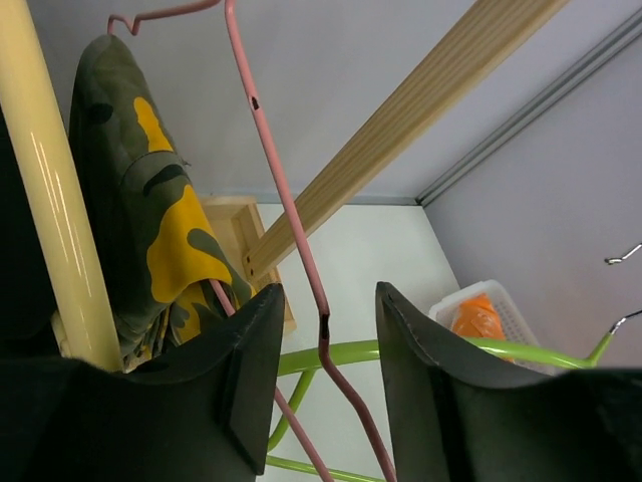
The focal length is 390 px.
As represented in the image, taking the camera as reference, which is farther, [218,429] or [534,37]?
[534,37]

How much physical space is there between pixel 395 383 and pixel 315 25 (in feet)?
1.570

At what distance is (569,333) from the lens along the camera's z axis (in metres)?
0.771

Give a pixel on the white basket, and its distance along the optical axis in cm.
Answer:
(517, 319), 80.5 cm

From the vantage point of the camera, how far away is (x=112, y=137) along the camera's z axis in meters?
0.249

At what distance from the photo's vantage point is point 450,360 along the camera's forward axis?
76 mm

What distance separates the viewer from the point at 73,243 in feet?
0.369

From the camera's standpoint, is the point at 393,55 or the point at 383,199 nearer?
the point at 393,55

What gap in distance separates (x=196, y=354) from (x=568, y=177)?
859mm

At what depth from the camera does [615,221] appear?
70.0 cm

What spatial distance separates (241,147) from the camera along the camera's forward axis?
2.071ft

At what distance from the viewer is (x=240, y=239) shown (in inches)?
25.96

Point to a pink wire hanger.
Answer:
[272, 151]

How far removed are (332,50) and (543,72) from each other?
1.467ft

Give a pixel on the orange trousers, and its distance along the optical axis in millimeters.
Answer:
(478,316), 707 millimeters

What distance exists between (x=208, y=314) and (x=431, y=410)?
0.589ft

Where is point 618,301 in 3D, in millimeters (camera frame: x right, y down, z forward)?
(528, 109, 700)

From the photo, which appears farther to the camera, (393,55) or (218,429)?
(393,55)

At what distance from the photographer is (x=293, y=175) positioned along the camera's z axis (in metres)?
0.755

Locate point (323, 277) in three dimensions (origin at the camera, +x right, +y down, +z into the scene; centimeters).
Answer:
(-0.5, 6.7, 73.0)
